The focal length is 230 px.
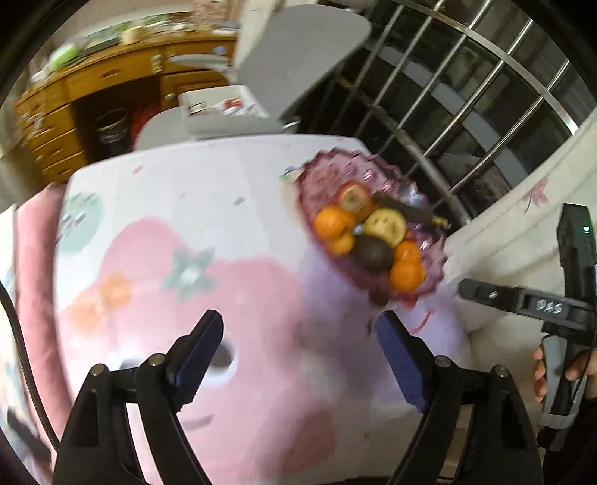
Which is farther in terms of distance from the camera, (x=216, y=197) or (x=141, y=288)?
(x=216, y=197)

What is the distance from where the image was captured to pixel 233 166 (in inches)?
14.54

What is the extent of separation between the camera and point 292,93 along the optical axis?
485mm

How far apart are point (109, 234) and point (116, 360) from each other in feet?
0.586

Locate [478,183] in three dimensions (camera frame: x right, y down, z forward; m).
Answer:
(0.447, -0.171, 0.413)

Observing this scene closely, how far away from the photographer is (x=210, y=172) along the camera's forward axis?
35.0 cm

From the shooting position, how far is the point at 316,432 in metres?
0.225

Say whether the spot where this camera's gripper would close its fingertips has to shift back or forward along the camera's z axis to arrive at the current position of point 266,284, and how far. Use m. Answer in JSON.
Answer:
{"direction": "forward", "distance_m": 0.166}

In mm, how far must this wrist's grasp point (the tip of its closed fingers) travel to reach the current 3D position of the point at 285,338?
159

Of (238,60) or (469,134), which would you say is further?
(238,60)

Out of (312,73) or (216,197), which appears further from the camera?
(312,73)

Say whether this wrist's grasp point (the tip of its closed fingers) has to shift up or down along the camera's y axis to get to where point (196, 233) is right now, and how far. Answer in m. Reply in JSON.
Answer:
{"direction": "up", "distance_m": 0.062}

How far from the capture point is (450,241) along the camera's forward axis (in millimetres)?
382

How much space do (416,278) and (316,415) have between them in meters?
0.220

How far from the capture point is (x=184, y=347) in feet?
0.259

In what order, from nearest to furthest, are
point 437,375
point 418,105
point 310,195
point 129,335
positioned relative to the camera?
point 437,375, point 129,335, point 310,195, point 418,105

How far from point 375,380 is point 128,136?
5.284 feet

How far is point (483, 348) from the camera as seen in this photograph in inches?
13.08

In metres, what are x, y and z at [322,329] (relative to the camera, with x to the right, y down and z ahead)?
(0.034, 0.101, 0.291)

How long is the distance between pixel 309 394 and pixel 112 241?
1.112 feet

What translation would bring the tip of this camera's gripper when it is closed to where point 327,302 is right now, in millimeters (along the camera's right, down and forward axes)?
(43, 32, 181)

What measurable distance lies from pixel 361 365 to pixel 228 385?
17.7cm

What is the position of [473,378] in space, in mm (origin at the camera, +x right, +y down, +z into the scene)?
(70, 50, 60)

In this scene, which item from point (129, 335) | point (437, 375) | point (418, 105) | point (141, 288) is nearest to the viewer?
point (437, 375)

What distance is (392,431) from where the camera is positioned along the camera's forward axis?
24.5 centimetres

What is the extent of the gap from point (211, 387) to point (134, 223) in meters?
0.248

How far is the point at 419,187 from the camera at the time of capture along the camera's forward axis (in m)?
0.541
